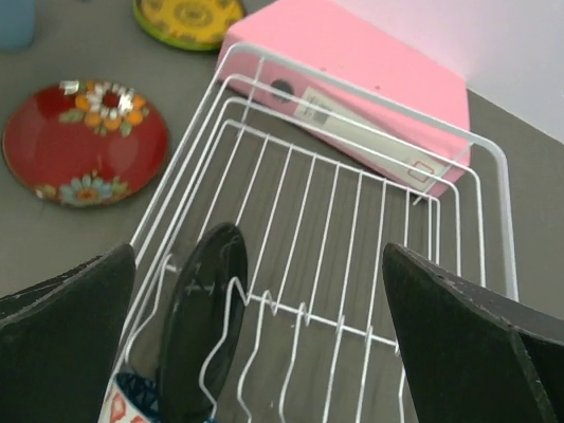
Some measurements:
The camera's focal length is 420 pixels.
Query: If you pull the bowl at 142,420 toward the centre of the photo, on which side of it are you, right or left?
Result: Right.
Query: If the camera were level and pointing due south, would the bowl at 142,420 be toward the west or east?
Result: East.
